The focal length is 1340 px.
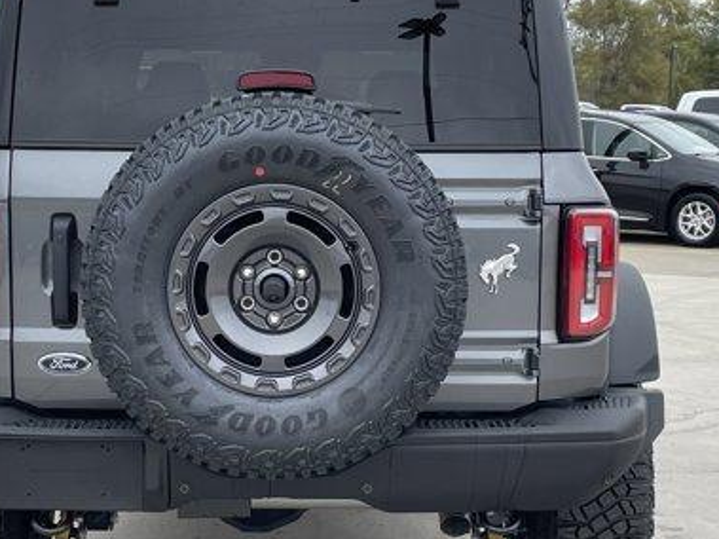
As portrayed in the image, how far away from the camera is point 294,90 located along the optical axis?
140 inches

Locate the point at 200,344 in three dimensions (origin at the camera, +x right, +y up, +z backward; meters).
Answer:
(-0.38, -0.18, -3.19)

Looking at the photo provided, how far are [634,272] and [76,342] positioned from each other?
5.68 ft

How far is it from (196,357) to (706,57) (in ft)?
206

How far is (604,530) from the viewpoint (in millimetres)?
3842

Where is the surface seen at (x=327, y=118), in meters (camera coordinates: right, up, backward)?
(-0.08, 0.35, -3.16)

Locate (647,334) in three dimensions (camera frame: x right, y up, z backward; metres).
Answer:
(0.81, -0.19, -3.84)

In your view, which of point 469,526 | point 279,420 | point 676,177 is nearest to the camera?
point 279,420

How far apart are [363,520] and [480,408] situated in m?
1.95

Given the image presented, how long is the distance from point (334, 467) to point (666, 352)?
6.34 metres

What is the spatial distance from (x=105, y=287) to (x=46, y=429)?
0.48 meters

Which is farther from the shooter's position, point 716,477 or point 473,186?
point 716,477

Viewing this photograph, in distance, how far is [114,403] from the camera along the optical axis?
3.43 m

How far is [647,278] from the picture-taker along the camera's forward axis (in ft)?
42.7

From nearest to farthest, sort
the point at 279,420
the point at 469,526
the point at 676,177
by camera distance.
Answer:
1. the point at 279,420
2. the point at 469,526
3. the point at 676,177

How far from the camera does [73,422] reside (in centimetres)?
343

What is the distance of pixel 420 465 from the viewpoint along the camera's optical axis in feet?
11.1

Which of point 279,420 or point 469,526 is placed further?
point 469,526

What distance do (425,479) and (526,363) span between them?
0.40 metres

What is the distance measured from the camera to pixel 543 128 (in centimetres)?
357

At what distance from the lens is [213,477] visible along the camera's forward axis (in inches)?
132

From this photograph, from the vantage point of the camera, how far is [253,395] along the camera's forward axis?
3.16m

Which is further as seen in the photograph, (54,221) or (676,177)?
(676,177)
